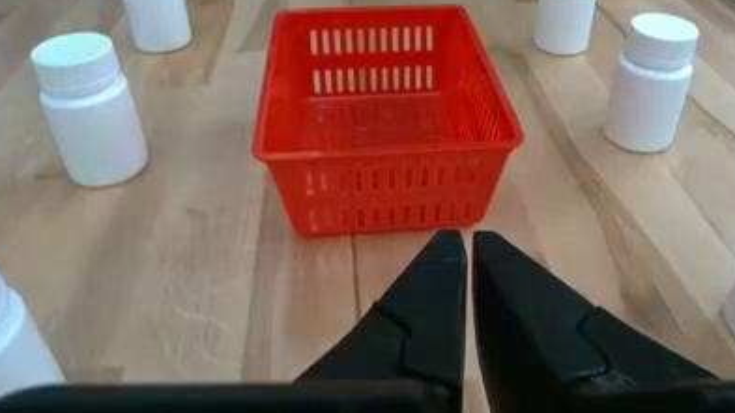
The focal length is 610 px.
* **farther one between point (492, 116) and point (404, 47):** point (404, 47)
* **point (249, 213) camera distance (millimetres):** 307
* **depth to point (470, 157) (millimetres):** 259
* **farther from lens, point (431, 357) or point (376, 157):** point (376, 157)
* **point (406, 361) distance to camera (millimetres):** 63
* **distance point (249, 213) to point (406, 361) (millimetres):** 252
